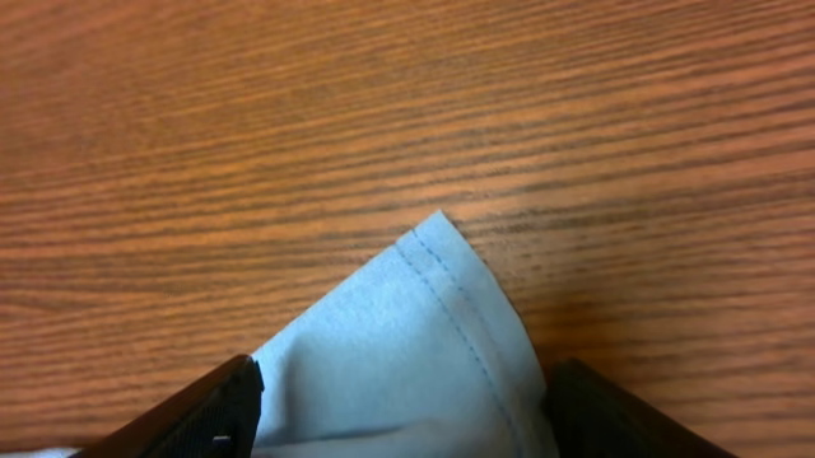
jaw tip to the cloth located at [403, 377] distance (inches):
0.5
